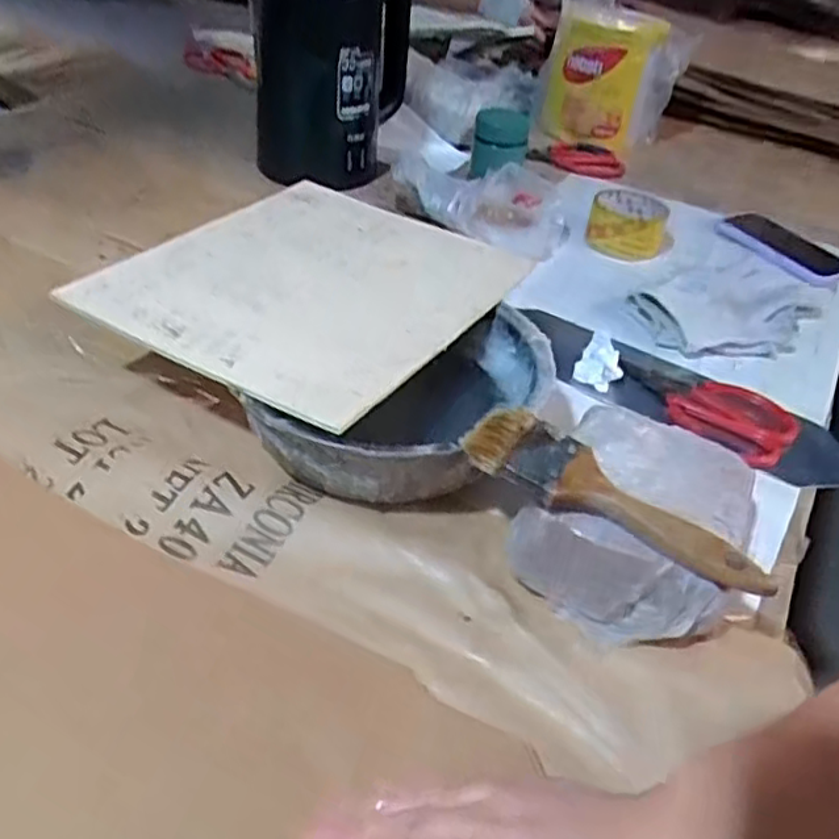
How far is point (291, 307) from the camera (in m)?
0.583
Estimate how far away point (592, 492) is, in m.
0.415
